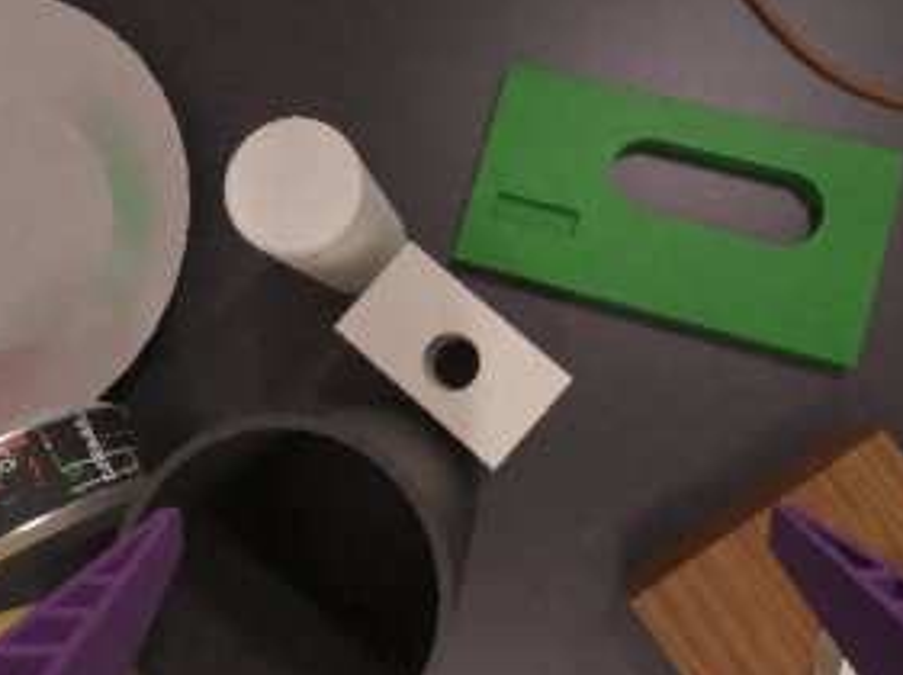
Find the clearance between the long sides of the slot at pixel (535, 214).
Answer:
approximately 1.0 cm
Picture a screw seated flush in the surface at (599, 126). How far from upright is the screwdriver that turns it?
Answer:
approximately 0 deg
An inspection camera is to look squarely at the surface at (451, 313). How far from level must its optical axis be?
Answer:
approximately 90 deg
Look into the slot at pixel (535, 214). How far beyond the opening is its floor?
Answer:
approximately 0.4 cm
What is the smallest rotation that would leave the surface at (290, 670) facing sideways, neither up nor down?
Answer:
approximately 0 deg
